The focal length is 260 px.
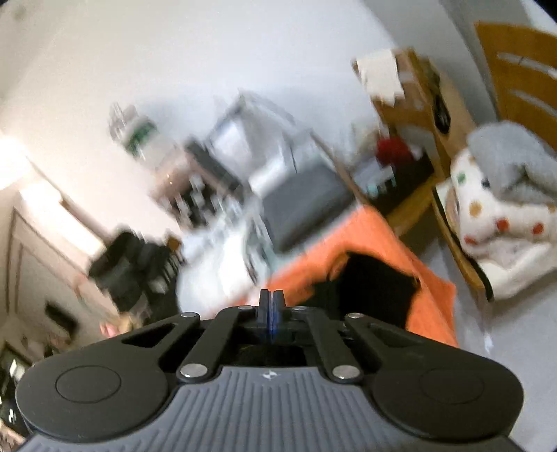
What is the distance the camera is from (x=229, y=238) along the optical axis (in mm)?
729

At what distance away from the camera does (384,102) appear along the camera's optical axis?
92.5cm

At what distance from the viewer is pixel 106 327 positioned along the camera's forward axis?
273.7 cm

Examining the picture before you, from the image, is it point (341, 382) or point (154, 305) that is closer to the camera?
point (341, 382)

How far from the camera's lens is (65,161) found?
1.067 m

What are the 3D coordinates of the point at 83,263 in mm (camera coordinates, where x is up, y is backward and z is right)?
(-350, -2430, -2205)

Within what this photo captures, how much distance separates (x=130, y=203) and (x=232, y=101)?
77.9 cm

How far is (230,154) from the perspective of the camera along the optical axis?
2.610 feet

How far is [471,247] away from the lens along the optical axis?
1.629 ft

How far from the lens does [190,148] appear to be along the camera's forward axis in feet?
3.279

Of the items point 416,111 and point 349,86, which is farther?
point 349,86

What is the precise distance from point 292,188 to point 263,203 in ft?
0.328

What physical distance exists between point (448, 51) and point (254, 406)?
1.128 m

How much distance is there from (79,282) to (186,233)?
2614 millimetres

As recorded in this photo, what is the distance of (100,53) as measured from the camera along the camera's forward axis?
79.1 cm

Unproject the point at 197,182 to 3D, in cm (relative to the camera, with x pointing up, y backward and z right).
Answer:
(20.9, -100.4, -30.1)

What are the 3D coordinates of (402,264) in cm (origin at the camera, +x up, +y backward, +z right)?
(-4.6, -35.8, 19.7)

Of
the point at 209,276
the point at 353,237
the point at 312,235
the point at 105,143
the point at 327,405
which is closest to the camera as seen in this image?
the point at 327,405

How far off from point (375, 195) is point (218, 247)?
1.802 feet

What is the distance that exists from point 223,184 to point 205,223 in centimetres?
19.3

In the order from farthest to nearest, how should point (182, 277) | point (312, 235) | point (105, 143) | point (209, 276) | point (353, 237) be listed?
point (105, 143)
point (182, 277)
point (209, 276)
point (312, 235)
point (353, 237)

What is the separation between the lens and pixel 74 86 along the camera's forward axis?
0.849m

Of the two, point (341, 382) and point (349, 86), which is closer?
point (341, 382)
